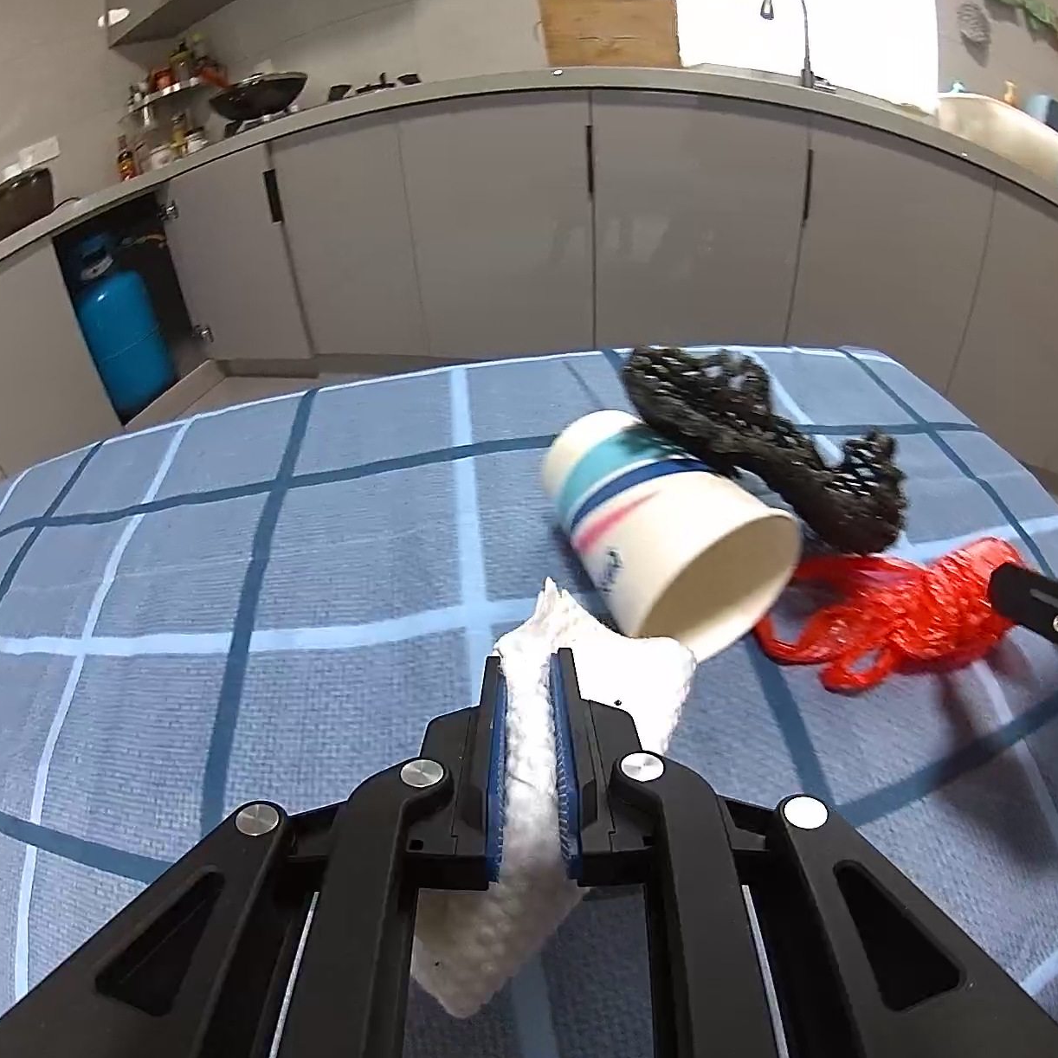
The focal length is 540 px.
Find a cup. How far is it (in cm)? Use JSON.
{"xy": [688, 558], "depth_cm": 14.4}
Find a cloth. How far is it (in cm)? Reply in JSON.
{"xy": [472, 938], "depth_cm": 7.4}
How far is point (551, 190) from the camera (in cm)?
93.2
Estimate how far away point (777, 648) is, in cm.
18.4
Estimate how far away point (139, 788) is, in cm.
15.3
